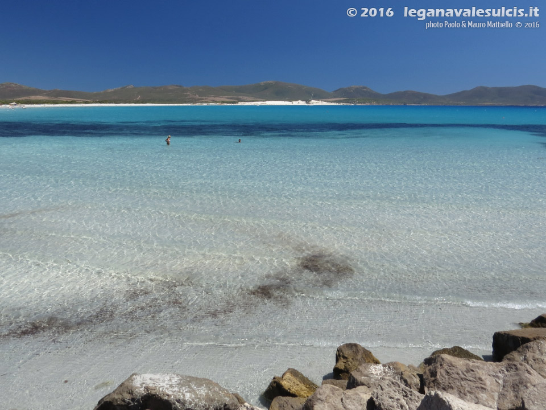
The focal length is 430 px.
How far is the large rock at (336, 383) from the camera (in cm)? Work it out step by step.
Edge pixels: (322, 380), (347, 385)
Physical size ≈ 21.3 cm
Apparent size = √((347 − 322)² + (385 − 380)²) = 25 px
Distance from the camera = focal length × physical size / apparent size = 430 × 21.3 / 25 = 366.4 cm
